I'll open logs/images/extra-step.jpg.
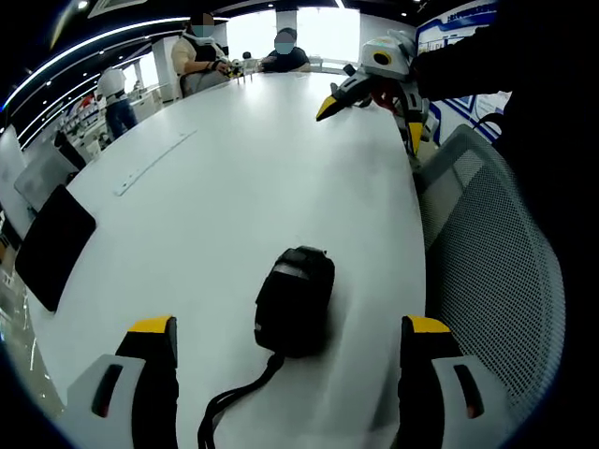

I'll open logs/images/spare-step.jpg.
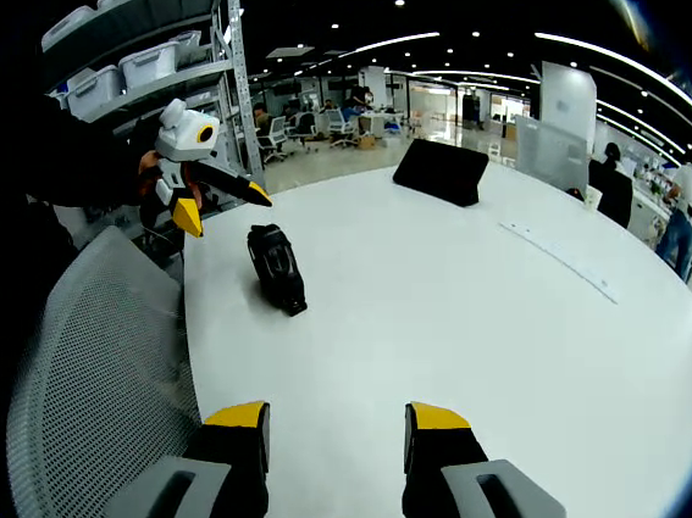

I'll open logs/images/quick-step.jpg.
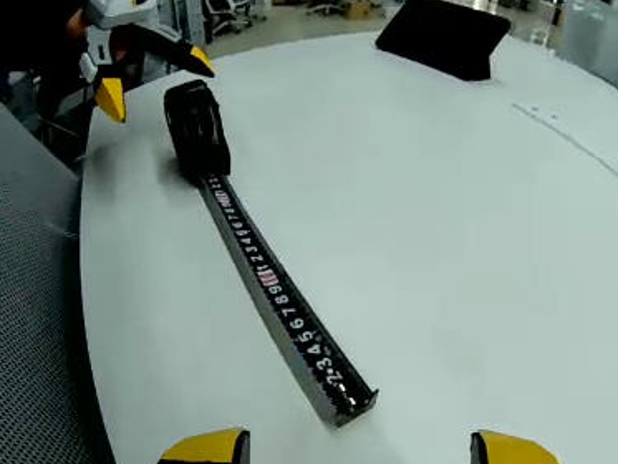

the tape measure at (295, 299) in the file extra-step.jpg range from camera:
0.12 metres
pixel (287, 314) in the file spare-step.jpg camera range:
0.29 metres
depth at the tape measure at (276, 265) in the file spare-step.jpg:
0.30 metres
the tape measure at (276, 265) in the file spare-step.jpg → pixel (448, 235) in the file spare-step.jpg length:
0.27 metres
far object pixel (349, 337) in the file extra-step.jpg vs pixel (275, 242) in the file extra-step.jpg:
pixel (275, 242) in the file extra-step.jpg
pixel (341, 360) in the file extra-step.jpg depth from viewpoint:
0.16 metres
